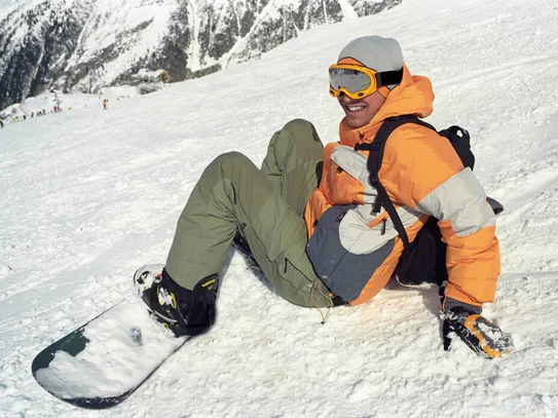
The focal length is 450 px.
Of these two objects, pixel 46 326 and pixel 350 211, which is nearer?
pixel 350 211

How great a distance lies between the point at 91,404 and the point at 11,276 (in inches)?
96.8

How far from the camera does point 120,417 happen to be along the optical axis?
1956 mm

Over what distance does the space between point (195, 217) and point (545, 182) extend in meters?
2.42

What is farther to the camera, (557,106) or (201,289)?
(557,106)

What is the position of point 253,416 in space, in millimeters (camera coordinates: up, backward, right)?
(-843, -1820, -104)

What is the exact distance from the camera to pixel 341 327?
2.20 meters

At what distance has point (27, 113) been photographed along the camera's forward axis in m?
60.9

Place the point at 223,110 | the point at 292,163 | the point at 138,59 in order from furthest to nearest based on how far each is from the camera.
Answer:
the point at 138,59 → the point at 223,110 → the point at 292,163

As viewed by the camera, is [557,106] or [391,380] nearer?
[391,380]

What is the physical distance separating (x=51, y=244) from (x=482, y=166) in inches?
161

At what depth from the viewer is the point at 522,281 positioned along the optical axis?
6.93ft

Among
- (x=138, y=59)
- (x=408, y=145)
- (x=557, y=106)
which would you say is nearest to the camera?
(x=408, y=145)

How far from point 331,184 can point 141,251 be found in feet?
7.09

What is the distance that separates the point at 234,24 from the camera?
244ft

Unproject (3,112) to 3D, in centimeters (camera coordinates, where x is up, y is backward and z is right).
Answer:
(1455, -6794, -4149)

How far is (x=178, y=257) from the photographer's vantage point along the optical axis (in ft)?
7.34

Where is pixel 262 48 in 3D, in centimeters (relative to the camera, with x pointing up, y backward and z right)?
(2673, -7472, -273)

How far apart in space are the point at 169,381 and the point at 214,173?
1.02m

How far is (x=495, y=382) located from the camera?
5.27 feet

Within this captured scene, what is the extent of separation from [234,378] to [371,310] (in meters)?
0.75

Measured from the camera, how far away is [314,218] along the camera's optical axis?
231 cm

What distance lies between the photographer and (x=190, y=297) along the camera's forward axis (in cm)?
225
